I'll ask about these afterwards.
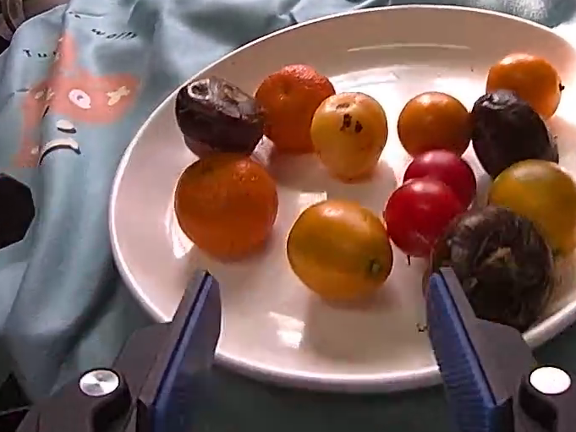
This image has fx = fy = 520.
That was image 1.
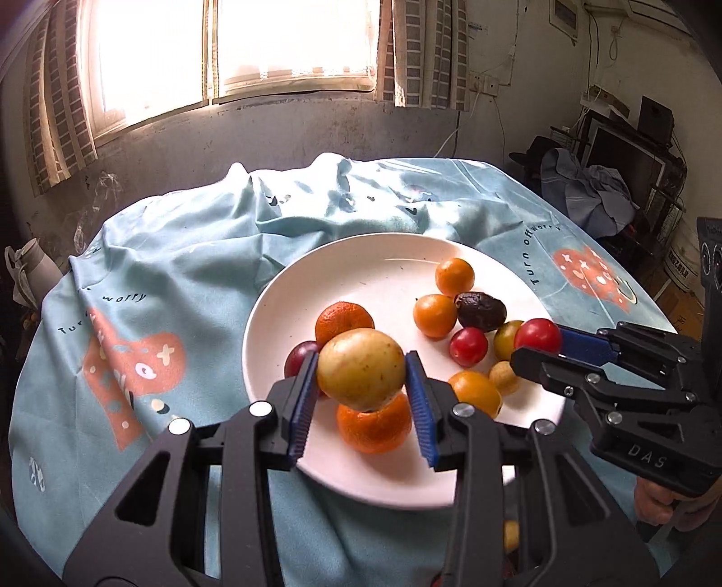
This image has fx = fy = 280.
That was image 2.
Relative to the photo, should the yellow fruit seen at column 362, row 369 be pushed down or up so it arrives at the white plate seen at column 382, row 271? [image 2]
Up

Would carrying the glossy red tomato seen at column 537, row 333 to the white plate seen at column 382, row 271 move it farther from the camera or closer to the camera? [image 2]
Farther

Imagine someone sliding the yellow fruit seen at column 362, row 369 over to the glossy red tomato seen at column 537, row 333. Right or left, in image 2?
Right

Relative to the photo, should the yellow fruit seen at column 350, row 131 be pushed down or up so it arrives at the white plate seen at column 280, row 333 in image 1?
Down

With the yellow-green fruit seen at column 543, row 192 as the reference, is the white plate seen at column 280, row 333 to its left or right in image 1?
Left

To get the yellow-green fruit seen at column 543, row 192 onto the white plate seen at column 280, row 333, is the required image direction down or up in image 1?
Down

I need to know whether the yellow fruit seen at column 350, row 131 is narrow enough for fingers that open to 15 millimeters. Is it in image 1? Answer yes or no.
No

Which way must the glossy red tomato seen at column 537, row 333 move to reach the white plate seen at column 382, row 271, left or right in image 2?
Left

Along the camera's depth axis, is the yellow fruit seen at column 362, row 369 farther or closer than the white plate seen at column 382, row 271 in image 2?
Closer

